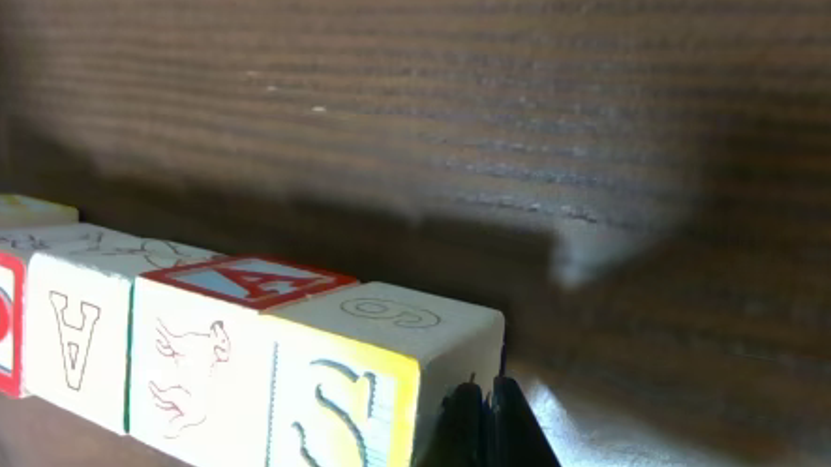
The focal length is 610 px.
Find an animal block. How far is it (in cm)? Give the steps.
Position in the image: (199, 364)
Endpoints: (157, 447), (257, 258)
Span in pixels = √((257 − 157)² + (447 − 258)²) = 214 px
True span ≈ 3.7 cm
Distance = focal length × true span ÷ span in pixels = 610 × 3.7 ÷ 214 = 10.5 cm
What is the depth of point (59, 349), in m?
0.114
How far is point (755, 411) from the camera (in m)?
0.097
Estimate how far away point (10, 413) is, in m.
0.177
